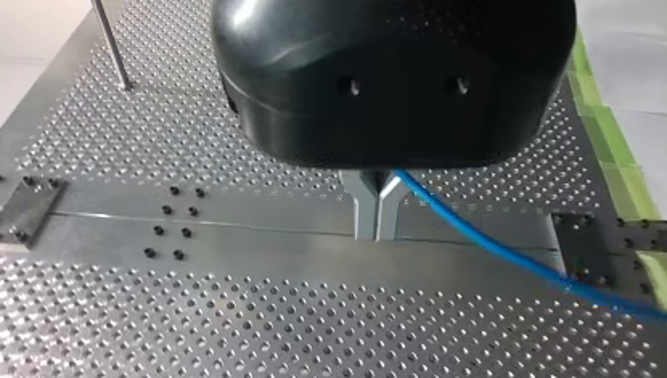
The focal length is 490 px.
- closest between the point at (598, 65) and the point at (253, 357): the point at (253, 357)
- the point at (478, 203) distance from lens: 588 mm
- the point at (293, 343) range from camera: 462 mm
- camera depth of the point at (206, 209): 569 mm
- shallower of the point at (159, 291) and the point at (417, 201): the point at (159, 291)
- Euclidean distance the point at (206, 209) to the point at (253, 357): 190 mm
